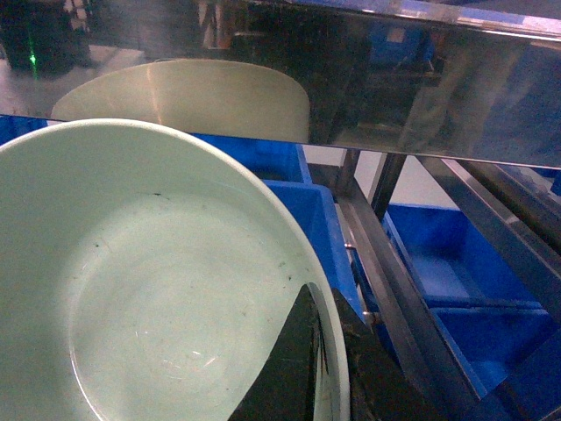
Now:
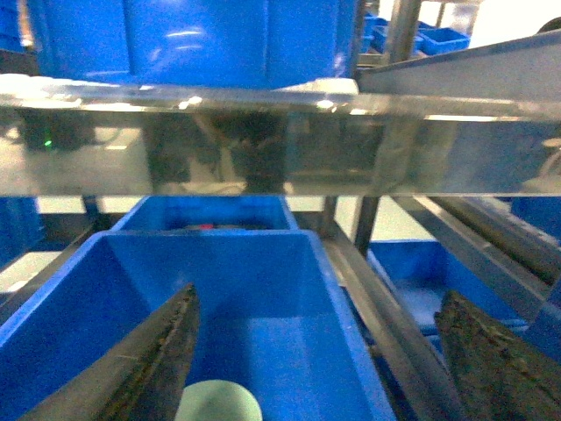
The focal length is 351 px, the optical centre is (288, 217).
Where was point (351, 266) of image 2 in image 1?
[364, 226]
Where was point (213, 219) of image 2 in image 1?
hidden
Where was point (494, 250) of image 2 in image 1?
[521, 225]
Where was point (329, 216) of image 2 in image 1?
[348, 171]
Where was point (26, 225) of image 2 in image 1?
hidden
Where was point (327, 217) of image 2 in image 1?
[346, 173]
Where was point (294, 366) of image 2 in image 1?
hidden
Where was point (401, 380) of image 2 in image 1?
[399, 349]
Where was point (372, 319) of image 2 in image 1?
[378, 284]
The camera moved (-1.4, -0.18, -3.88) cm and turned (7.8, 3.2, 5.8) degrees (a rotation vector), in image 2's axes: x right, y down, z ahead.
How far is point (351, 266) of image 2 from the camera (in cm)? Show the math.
In image 1: (364, 226)
Lens distortion: small
With the camera's turn undone = (364, 226) rotated by (-7.8, -3.2, -5.8) degrees = (347, 267)
Shift in x = 347 - 351 = -4 px, too small to triangulate
Depth ≈ 86.5 cm
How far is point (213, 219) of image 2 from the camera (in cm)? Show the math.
In image 1: hidden, so can't triangulate
Depth ≈ 103.2 cm
